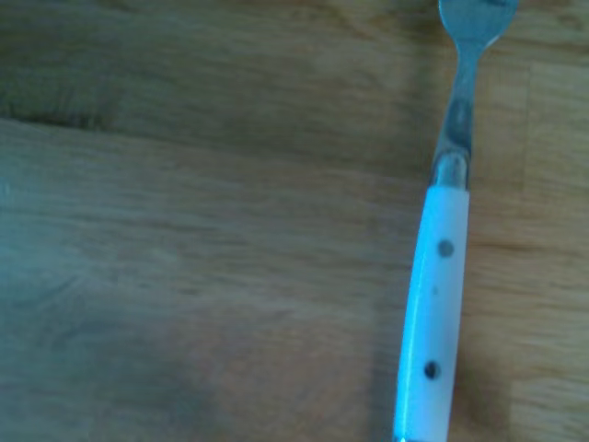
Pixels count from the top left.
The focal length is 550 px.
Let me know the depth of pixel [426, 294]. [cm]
17.6cm.
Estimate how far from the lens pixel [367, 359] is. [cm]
18.6cm.
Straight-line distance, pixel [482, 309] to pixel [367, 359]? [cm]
4.4cm.
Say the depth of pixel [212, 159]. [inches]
7.9in.
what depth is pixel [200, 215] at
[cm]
19.5cm.
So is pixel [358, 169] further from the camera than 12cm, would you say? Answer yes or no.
Yes.
